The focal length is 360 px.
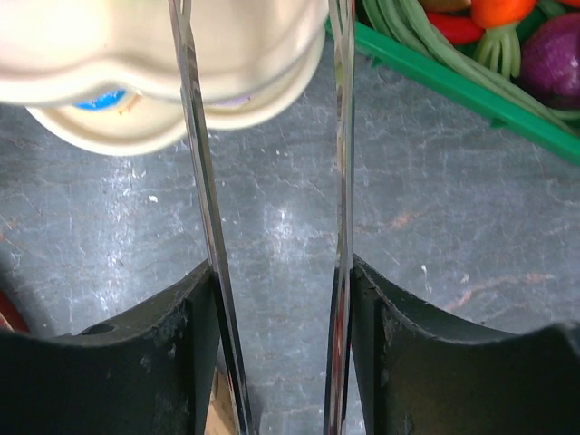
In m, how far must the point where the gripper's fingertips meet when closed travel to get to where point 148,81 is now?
0.102

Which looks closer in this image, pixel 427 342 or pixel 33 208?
pixel 427 342

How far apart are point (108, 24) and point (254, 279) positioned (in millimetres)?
235

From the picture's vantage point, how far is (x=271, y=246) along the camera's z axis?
0.333 meters

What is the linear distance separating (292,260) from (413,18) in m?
0.219

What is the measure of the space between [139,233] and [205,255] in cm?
6.1

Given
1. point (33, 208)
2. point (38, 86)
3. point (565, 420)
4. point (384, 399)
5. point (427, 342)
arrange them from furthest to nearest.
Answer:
point (33, 208) > point (38, 86) > point (384, 399) > point (427, 342) > point (565, 420)

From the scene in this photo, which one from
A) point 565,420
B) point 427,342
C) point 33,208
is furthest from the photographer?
point 33,208

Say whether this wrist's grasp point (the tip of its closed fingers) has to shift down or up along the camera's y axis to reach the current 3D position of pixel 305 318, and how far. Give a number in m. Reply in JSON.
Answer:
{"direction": "down", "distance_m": 0.081}

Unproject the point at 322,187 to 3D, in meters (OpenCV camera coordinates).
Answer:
(0.031, -0.029, 0.327)

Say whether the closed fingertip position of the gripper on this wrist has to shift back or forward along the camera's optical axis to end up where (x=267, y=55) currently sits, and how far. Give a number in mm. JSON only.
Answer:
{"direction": "forward", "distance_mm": 20}

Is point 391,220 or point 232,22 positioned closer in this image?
point 232,22

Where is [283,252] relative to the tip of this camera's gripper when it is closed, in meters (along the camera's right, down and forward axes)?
(-0.003, 0.014, 0.186)

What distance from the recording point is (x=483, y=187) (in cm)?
34.5

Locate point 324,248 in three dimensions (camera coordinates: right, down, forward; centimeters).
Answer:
(3.5, 2.9, 34.0)

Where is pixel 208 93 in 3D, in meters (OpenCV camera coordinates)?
(-0.038, -0.059, 0.167)

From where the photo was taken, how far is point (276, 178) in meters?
0.320

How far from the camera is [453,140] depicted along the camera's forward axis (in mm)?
332

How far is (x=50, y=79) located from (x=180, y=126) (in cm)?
13.4

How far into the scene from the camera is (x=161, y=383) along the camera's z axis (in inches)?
2.87

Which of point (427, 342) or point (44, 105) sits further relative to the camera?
point (44, 105)

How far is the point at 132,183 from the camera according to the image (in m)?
0.307

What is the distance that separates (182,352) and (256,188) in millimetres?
241

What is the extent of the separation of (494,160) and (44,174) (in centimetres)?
40.8

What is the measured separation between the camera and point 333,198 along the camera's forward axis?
331mm

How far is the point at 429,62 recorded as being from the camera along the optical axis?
0.253 m

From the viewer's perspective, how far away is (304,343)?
35.8 centimetres
